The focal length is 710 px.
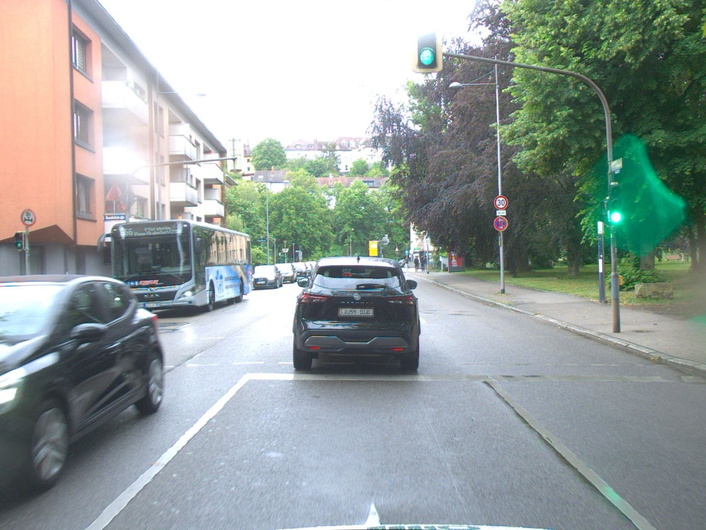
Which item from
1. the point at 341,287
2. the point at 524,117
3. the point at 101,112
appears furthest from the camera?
the point at 101,112

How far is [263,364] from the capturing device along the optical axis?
10.9 m

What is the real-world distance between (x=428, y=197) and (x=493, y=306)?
30.7 meters

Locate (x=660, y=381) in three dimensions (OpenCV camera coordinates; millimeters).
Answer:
(4097, 1484, 9332)

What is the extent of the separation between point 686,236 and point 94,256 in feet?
81.6

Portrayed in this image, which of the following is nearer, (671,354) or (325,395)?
(325,395)

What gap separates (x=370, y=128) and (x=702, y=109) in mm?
34264

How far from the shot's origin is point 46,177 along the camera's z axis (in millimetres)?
25823

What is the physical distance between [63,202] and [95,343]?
22535mm

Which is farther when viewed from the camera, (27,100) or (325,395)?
(27,100)

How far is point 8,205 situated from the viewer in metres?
25.8

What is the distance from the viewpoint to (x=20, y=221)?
84.8 feet

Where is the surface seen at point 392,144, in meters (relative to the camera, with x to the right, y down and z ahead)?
(3.19, -9.24, 57.32)

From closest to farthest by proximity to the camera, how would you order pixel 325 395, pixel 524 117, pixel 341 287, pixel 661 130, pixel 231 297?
pixel 325 395 < pixel 341 287 < pixel 661 130 < pixel 524 117 < pixel 231 297

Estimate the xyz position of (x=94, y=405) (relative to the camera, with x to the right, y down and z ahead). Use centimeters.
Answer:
(-204, 106, 574)

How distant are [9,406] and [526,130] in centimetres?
2346

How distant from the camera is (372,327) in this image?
9.44m

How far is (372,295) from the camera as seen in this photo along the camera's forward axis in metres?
9.43

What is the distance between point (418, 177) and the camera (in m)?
56.2

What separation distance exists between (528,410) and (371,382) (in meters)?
2.42

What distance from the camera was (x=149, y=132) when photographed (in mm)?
39888

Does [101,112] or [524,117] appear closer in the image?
[524,117]

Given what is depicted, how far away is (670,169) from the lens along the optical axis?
24.5 m
